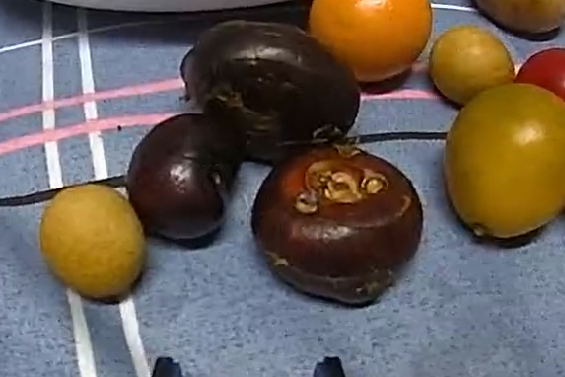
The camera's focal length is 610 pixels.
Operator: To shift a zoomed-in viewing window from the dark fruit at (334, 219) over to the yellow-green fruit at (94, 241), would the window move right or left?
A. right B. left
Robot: B. left
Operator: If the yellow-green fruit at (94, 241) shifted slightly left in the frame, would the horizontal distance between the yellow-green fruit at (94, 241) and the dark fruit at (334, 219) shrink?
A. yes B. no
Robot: B. no
